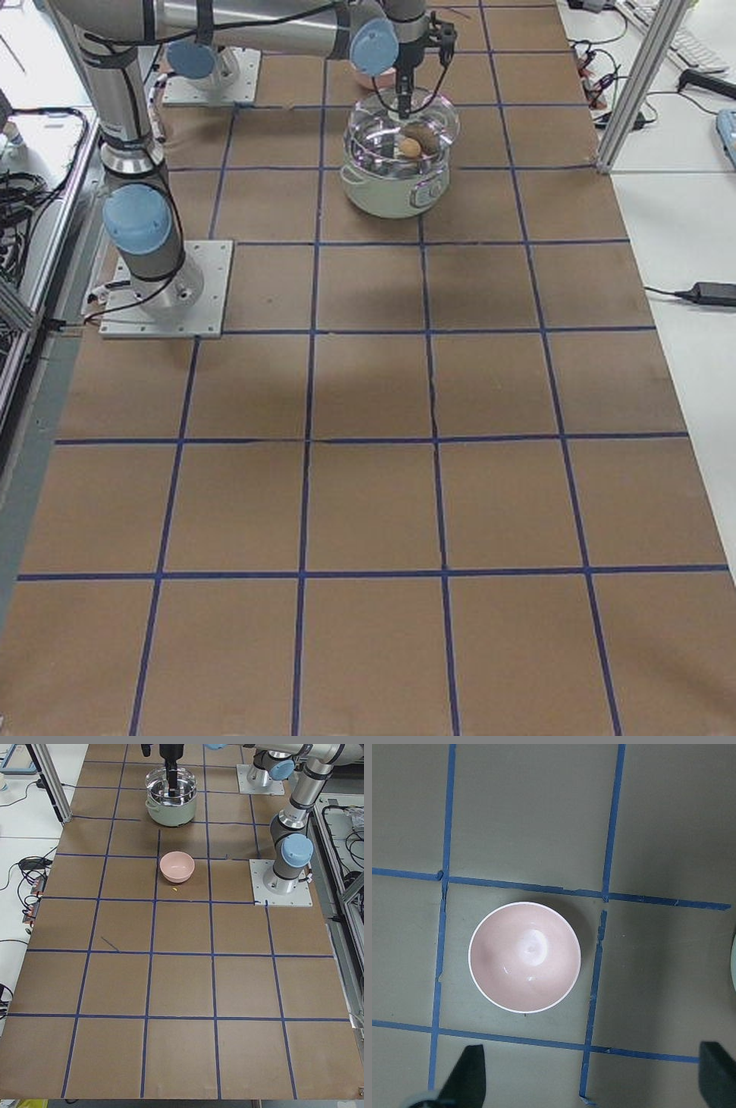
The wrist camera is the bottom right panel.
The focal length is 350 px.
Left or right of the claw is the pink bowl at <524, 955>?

Left.

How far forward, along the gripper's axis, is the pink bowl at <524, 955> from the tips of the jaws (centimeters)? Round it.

36 centimeters.

